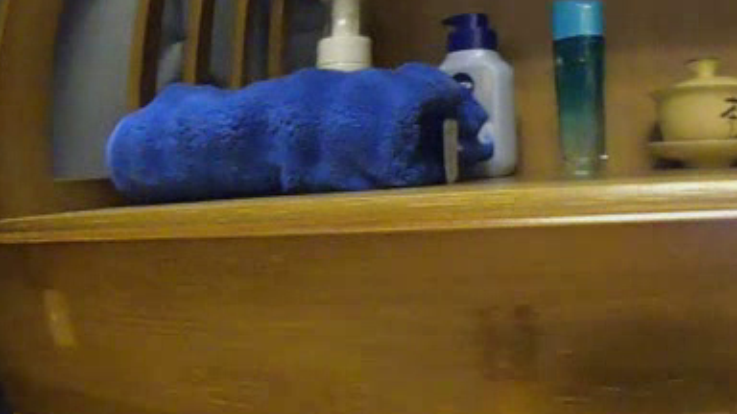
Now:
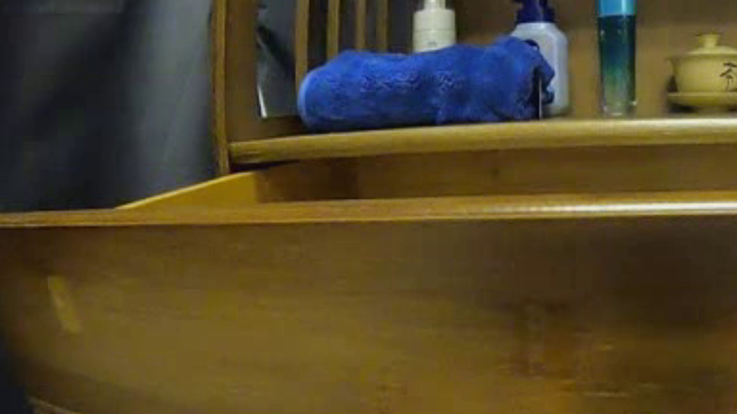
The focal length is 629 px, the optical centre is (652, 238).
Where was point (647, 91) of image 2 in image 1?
[622, 140]
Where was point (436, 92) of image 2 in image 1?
[273, 143]
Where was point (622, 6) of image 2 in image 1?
[584, 25]
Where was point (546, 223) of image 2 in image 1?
moved
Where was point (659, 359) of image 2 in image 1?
moved
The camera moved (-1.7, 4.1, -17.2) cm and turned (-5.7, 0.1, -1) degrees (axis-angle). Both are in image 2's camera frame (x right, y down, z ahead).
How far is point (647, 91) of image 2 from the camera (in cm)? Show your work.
In image 1: (622, 140)
Lens distortion: too large to triangulate
Estimated depth ≈ 68.4 cm
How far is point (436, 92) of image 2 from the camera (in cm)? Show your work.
In image 1: (273, 143)
Lens distortion: too large to triangulate
Estimated depth ≈ 40.0 cm
